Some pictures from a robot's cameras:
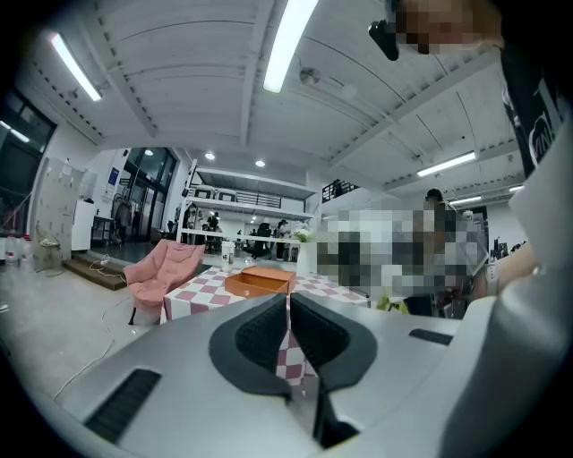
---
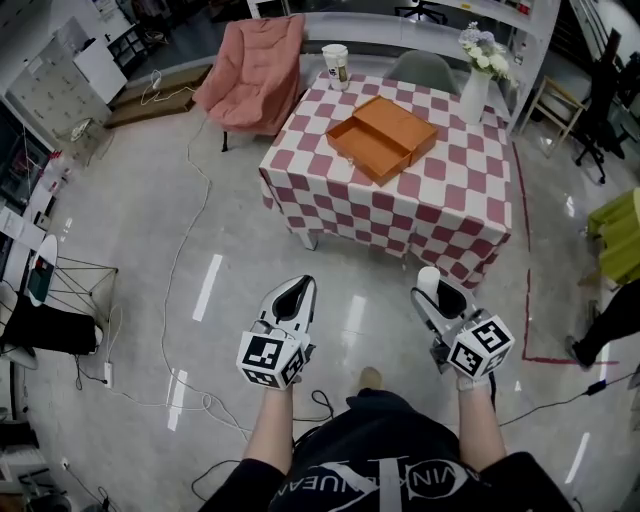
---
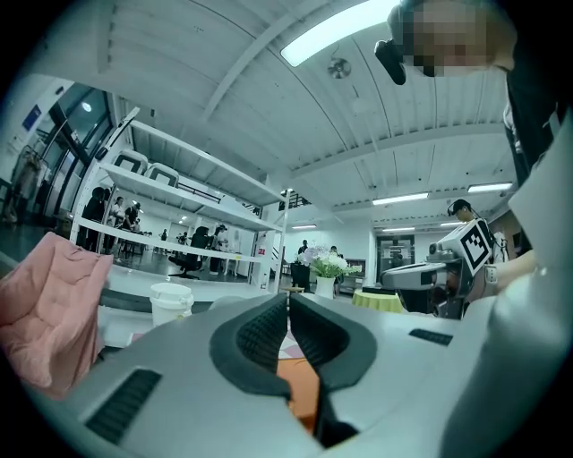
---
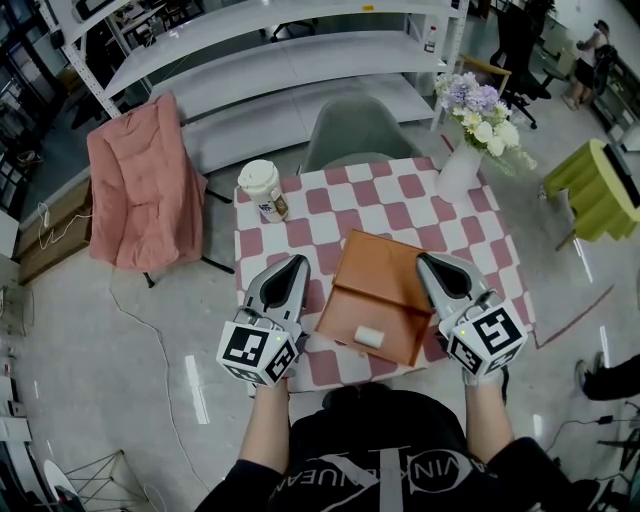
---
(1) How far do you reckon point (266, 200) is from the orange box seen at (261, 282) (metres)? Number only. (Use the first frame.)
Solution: 6.59
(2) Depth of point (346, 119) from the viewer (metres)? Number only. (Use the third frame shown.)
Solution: 1.43
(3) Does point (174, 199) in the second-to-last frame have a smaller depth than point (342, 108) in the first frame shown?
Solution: yes
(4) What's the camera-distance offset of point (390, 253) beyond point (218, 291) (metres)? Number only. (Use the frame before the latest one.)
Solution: 3.23
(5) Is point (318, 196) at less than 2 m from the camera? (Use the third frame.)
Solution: no
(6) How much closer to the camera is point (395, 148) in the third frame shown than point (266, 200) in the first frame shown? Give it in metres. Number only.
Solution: 5.40
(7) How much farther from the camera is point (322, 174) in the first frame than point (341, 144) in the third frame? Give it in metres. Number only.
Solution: 1.05
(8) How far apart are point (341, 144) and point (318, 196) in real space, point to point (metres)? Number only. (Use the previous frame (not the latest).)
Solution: 1.76
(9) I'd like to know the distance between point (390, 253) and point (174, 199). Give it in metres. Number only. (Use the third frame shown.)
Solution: 6.33
